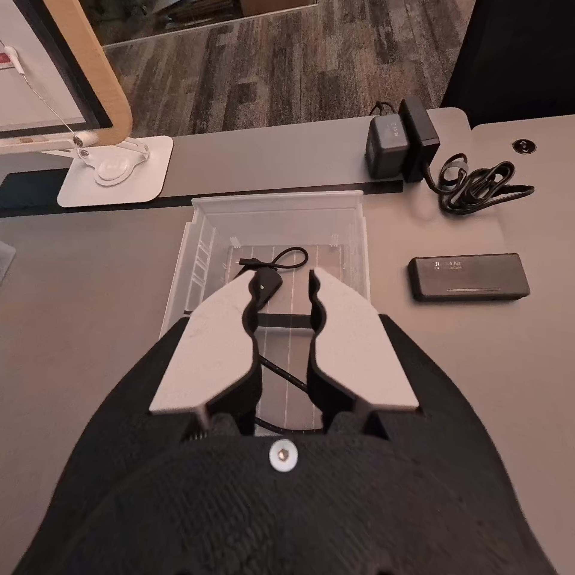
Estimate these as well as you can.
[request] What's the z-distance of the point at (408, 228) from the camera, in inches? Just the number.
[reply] 14.4
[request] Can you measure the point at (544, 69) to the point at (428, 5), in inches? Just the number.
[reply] 79.1
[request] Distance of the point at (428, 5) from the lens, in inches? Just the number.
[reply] 66.3
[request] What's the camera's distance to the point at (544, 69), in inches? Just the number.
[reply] 18.9
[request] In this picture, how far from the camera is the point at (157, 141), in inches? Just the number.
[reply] 19.8
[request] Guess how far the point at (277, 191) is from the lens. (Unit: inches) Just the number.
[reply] 16.7
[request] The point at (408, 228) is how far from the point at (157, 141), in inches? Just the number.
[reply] 20.5
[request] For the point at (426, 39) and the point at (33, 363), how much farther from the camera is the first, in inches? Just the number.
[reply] 47.0
